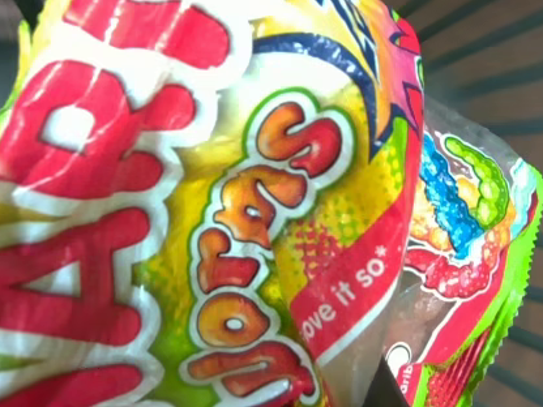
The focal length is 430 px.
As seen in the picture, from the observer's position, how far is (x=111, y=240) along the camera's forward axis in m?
0.074

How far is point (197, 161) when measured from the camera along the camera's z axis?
0.247ft

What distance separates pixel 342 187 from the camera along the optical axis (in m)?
0.077

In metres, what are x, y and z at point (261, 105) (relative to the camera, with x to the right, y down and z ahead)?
(-0.002, -0.017, 0.074)

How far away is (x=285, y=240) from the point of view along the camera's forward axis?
0.077 m

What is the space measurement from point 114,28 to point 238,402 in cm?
6.2

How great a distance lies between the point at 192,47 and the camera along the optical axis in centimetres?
7.1

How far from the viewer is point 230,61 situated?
7.3 centimetres

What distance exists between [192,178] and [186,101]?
0.013 metres

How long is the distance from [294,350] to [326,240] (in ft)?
0.067

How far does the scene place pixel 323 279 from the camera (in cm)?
7.4

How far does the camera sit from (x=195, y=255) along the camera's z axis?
0.077 m

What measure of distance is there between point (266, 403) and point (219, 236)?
0.094 ft

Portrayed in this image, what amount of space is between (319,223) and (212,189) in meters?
0.020

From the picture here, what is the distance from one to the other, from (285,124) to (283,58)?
11 millimetres

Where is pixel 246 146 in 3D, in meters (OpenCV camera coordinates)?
(-0.004, -0.010, 0.076)

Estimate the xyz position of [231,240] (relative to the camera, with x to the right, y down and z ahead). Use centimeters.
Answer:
(-0.7, 0.7, 7.7)

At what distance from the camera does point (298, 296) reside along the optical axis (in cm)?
7.5
